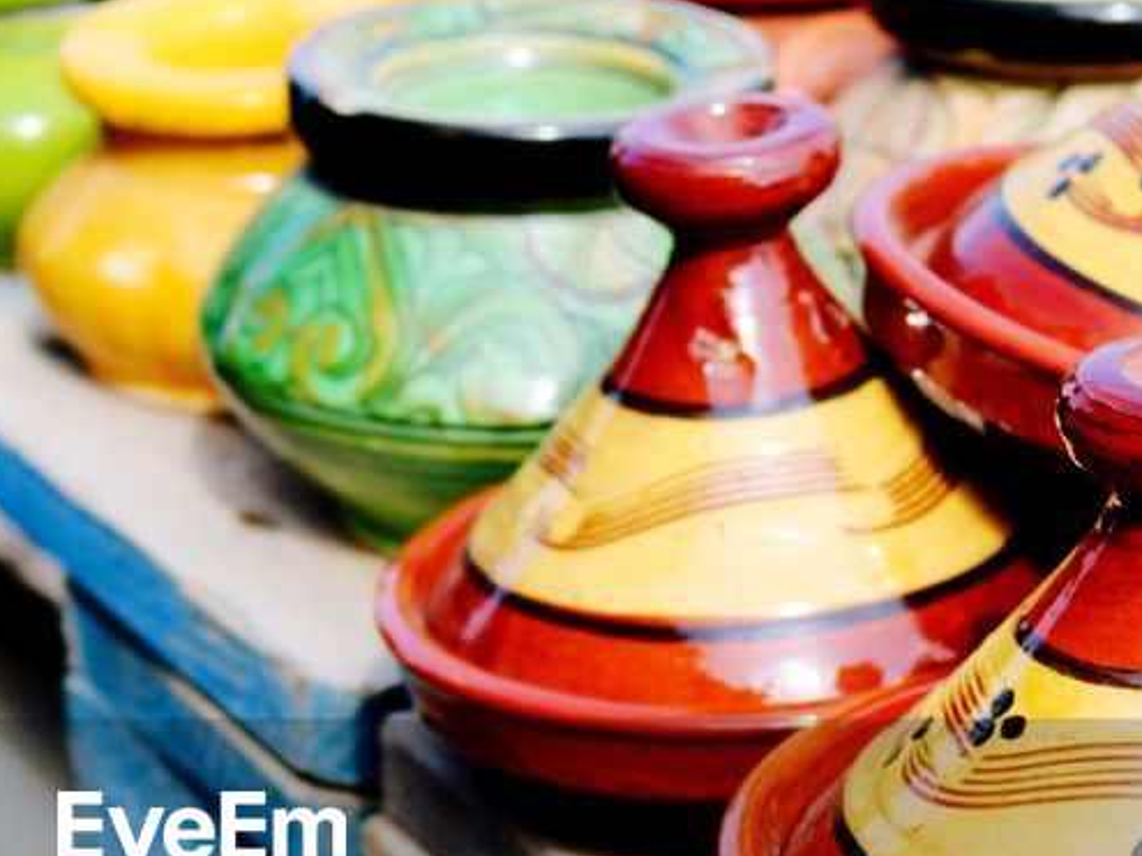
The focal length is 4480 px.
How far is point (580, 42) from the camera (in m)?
1.145
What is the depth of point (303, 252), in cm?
111.3
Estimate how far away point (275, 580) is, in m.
1.130
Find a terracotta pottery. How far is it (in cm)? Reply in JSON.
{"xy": [1138, 834], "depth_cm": 86.5}
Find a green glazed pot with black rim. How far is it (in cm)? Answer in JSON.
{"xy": [453, 234], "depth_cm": 109.8}
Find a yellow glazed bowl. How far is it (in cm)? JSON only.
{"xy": [167, 169], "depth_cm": 122.4}
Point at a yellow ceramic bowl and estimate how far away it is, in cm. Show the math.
Position in the image: (197, 54)
Endpoints: (70, 86), (374, 1)
Apparent size = √((374 - 70)² + (86 - 1)²) = 316 px
Physical size ≈ 8.9 cm
Depth = focal length × physical size / apparent size = 4480 × 8.9 / 316 = 126.2 cm
